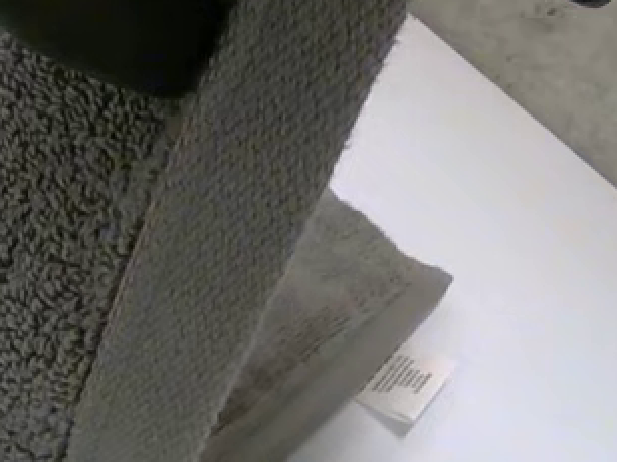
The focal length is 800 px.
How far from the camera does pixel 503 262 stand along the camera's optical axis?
0.482m

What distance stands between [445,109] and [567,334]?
215 mm

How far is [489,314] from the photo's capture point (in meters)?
0.434

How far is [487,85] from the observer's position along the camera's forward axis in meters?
0.686

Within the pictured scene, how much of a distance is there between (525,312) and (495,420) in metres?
0.098

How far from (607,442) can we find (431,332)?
0.102 metres

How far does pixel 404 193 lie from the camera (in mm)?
481

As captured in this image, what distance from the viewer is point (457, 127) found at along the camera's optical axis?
1.945ft

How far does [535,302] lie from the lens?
0.466 meters

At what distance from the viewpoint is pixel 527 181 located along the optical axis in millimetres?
584

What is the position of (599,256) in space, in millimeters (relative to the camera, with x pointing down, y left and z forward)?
(17, -201, 555)

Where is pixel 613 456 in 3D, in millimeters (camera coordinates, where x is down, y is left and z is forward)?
(109, -147, 396)

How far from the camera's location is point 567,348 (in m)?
0.446

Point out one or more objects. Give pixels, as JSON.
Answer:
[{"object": "small white label", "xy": [402, 386]}]
